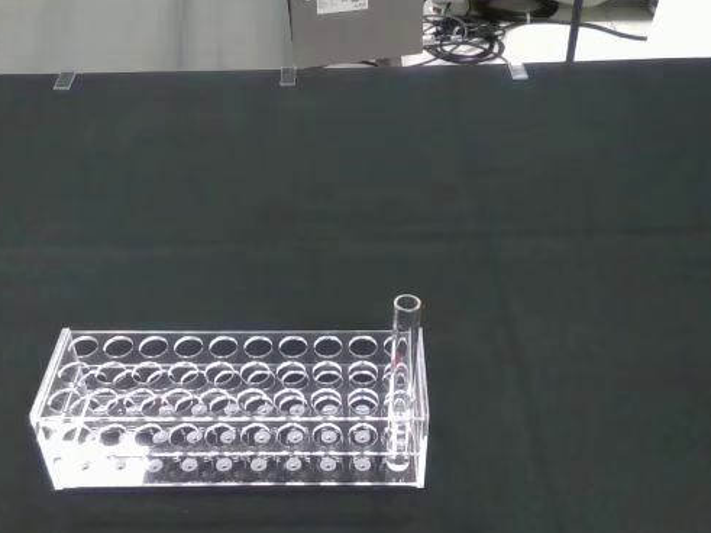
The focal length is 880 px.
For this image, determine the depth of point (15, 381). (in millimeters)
Roughly 671 mm.
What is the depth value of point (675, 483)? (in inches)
It's 24 in away.
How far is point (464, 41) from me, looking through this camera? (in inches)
It's 103 in away.
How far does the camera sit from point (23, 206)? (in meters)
I'd estimate 0.84 m.
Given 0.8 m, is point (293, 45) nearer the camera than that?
no
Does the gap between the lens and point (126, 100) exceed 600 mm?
yes
